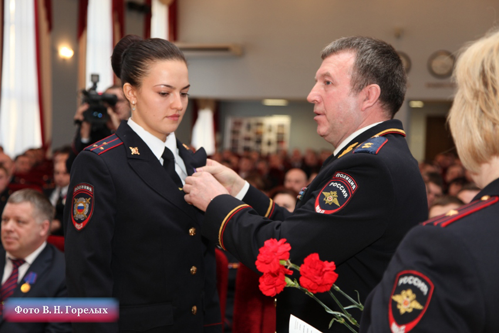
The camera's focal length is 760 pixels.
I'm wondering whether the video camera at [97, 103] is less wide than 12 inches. Yes
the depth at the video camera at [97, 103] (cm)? 370.9 centimetres
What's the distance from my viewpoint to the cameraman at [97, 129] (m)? 3.734 metres
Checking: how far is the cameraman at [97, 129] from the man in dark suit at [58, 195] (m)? 1.480 metres
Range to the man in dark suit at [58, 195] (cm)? 506.5 centimetres
